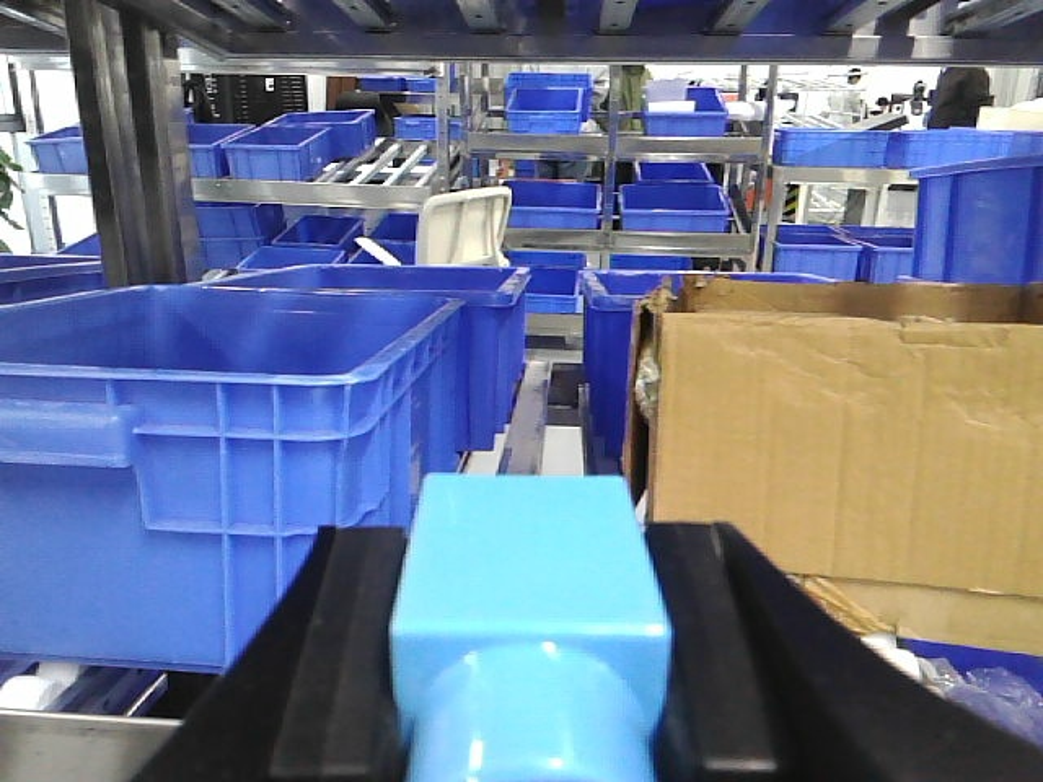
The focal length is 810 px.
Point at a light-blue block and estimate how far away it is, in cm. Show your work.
Position in the image: (530, 605)
Edge pixels: (391, 628), (668, 628)
Size in the image = 668 − 391 = 277 px
Physical size ≈ 3.0 cm
Distance = focal length × physical size ÷ size in the image = 810 × 3.0 ÷ 277 = 8.8 cm
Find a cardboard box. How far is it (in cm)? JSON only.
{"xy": [848, 442], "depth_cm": 48.1}
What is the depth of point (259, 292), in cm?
78.8
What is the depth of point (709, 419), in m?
0.491
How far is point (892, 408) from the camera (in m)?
0.474
